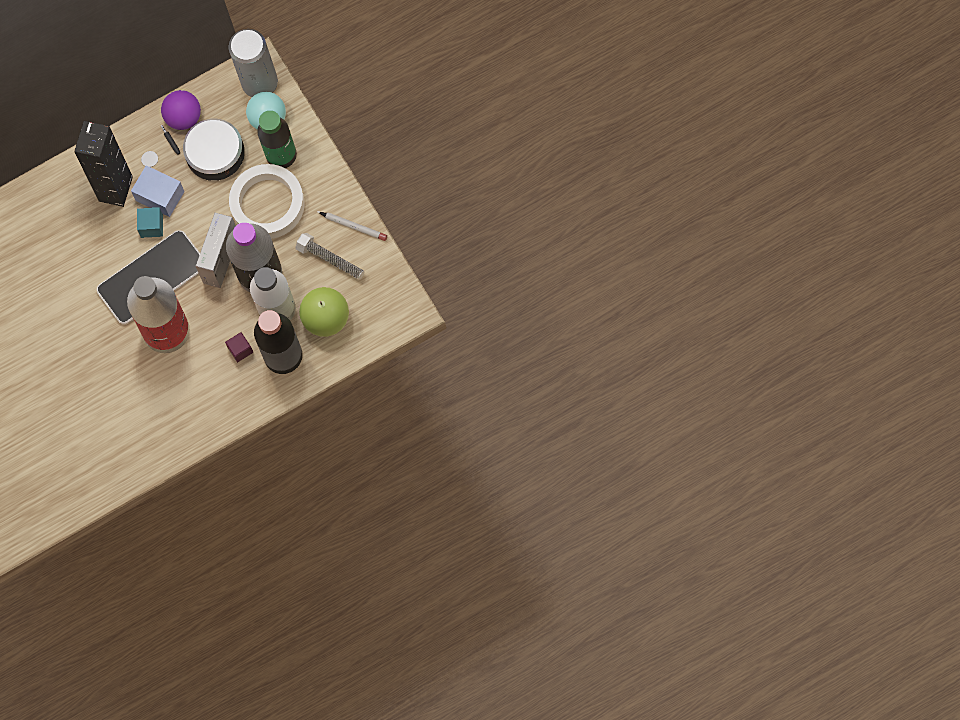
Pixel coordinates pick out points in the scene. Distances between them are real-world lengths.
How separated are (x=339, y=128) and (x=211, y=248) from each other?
91.6 cm

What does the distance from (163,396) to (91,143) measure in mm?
368

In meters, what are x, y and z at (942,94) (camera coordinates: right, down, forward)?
(0.756, -0.434, 5.545)

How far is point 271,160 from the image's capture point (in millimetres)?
4814

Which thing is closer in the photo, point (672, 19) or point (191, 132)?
point (191, 132)

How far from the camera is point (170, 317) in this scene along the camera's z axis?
4655 mm

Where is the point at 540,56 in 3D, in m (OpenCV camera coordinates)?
(0.100, -0.503, 5.621)

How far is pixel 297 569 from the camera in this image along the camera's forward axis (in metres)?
5.367

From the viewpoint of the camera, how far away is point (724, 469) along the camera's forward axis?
5.367 meters

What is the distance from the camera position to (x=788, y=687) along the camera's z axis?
5246 mm

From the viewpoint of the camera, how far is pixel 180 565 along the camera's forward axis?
538.4 centimetres

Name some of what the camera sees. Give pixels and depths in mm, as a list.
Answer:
- box [215, 251]: 4728 mm

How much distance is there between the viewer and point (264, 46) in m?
4.758

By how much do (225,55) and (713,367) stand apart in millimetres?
944

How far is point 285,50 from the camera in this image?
5.659m

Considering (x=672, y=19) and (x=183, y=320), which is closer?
(x=183, y=320)

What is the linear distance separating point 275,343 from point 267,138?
0.309 meters
